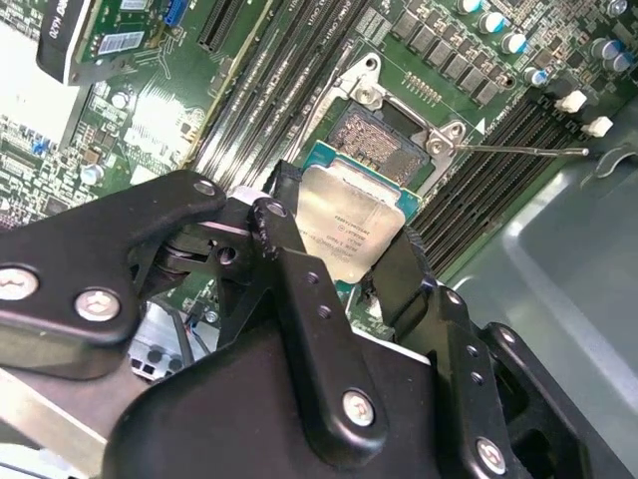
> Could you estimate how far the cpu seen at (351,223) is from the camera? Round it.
15 cm
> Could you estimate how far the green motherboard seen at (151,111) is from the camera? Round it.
20 cm
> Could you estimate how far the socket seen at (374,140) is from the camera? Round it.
20 cm
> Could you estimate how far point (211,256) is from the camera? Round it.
11 cm
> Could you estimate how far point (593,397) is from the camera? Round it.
15 cm
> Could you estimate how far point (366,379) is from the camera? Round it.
7 cm
